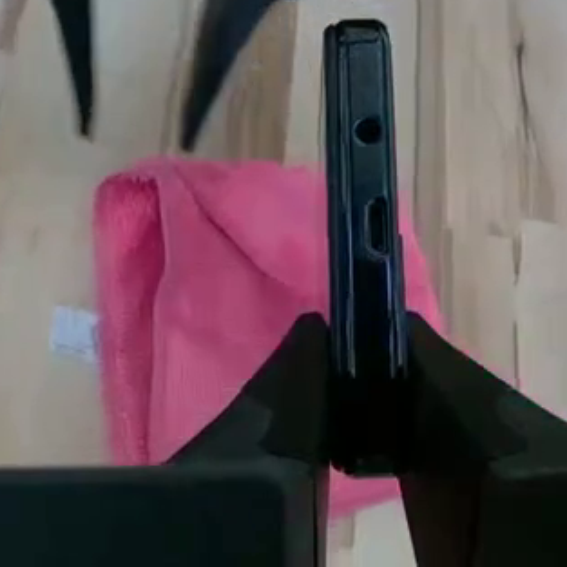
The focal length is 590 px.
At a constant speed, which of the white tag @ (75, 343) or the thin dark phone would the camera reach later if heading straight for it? the white tag
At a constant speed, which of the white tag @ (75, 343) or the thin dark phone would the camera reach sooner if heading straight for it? the thin dark phone
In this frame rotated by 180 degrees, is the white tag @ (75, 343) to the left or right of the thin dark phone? right
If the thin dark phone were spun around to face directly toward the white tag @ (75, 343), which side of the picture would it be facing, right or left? left
